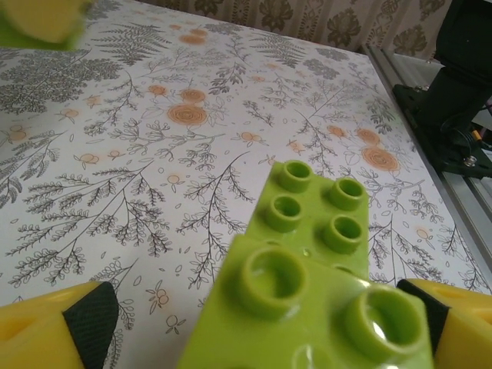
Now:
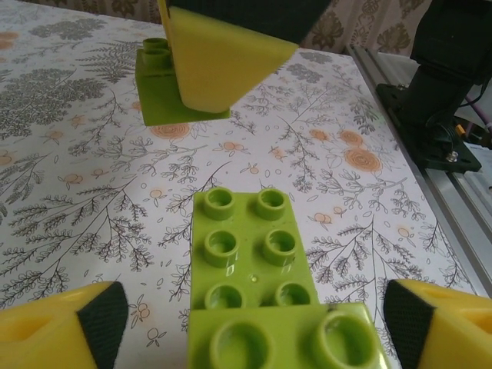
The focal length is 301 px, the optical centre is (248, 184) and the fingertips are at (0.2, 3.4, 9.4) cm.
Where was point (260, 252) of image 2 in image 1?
[320, 236]
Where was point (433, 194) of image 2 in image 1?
[451, 198]
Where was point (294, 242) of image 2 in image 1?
[360, 232]
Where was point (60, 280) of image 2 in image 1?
[76, 260]
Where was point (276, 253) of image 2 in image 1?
[338, 236]
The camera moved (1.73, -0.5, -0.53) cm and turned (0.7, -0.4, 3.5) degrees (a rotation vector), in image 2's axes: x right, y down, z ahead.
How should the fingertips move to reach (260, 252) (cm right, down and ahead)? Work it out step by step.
Same point in image 1: (320, 236)
Lens distortion: small
Without the rotation = (320, 236) rotated by (-0.7, 0.4, -3.5) degrees = (326, 235)
Shift in x = 326 − 260 = 66 px
Pixels from centre = 326 − 248 = 78 px
Depth = (focal length × move right − pixels from centre × move ahead) / shift = (301 × 1.73 − 78 × (-0.53)) / 66 = (520.73 − (-41.34)) / 66 = 562.07 / 66 = 8.5 cm
Right of the camera = (x − centre x) × depth / focal length = (260 − 248) × 8.5 / 301 = 0.3 cm
Down from the camera = (y − centre y) × depth / focal length = (252 − 184) × 8.5 / 301 = 1.9 cm
Offset = (right, down, depth) − fingertips = (0.3, 1.9, 8.5) − (0.2, 3.4, 9.4) = (0.1, -1.5, -0.9) cm
Between the fingers? maybe
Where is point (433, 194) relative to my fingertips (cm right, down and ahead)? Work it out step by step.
Same point in image 1: (451, 198)
Lens distortion: small
Without the rotation = (451, 198) rotated by (-0.7, 0.4, -3.5) degrees = (455, 189)
Shift in x = 455 − 433 = 22 px
Pixels from centre = 455 − 248 = 207 px
Depth = (focal length × move right − pixels from centre × move ahead) / shift = (301 × 1.73 − 207 × (-0.53)) / 22 = (520.73 − (-109.71)) / 22 = 630.44 / 22 = 28.7 cm
Right of the camera ≈ 17.9 cm
Down from the camera ≈ 1.0 cm
Offset = (right, down, depth) − fingertips = (17.9, 1.0, 28.7) − (0.2, 3.4, 9.4) = (17.7, -2.4, 19.3) cm
Between the fingers? no
